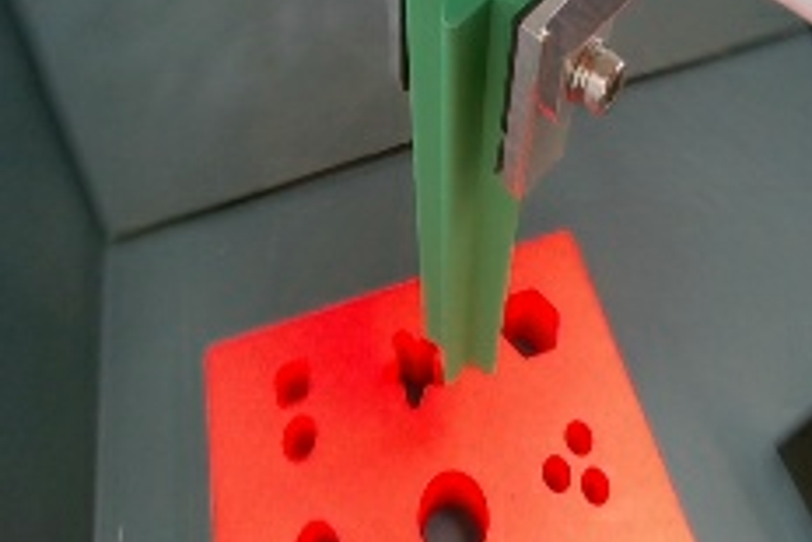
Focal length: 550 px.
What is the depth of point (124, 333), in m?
0.375
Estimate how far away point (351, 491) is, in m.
0.280
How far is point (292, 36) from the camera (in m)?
0.411
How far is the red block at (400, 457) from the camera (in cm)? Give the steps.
True size ≈ 23.3 cm
Edges: (210, 465), (651, 447)
Apparent size = √((651 - 210)² + (465 - 447)²) = 441 px
Distance = focal length · true size / apparent size = 550 · 23.3 / 441 = 29.1 cm
